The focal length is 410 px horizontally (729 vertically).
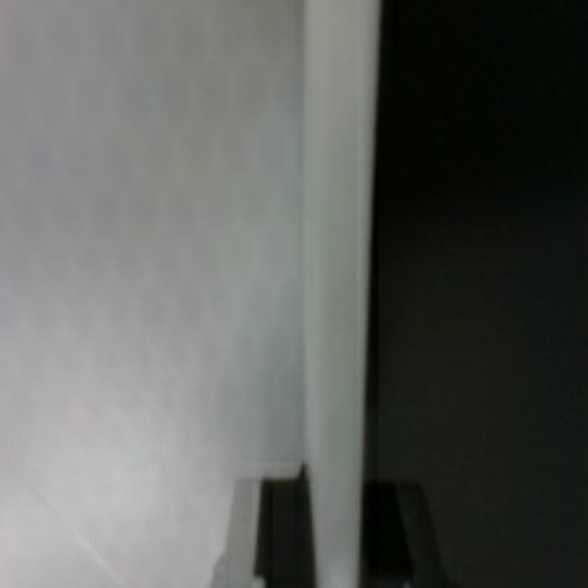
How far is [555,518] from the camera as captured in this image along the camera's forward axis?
0.397ft
